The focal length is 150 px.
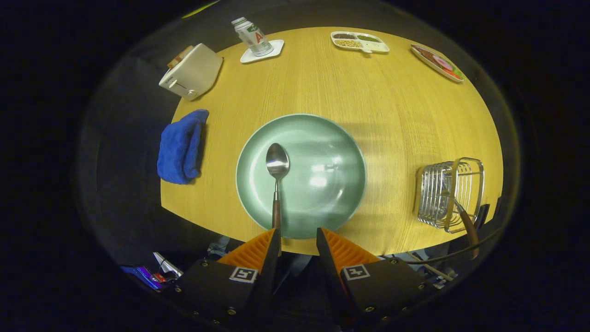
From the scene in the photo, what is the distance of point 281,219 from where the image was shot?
0.721 ft

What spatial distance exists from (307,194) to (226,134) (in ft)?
0.698

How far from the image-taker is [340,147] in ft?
0.695

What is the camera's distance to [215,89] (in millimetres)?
309

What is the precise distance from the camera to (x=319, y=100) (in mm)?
239

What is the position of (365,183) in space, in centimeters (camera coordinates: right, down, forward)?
(9.0, 2.4, 18.6)

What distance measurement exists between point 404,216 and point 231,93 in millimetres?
459

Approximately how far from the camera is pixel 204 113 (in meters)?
0.278

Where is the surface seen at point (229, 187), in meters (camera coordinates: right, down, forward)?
(-0.133, 0.043, 0.261)

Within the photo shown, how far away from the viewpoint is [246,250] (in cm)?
9.6

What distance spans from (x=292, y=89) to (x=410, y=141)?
24.3cm

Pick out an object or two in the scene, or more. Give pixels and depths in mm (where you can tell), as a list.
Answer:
- spoon (278, 163): 224 mm
- holder (442, 193)
- table (391, 110): 206 mm
- plate (332, 138): 215 mm
- fork (465, 221)

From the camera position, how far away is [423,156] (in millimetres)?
185

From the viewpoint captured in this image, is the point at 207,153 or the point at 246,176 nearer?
the point at 246,176

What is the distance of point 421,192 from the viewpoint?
6.47 inches

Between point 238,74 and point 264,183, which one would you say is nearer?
point 264,183

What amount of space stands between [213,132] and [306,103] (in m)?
0.214
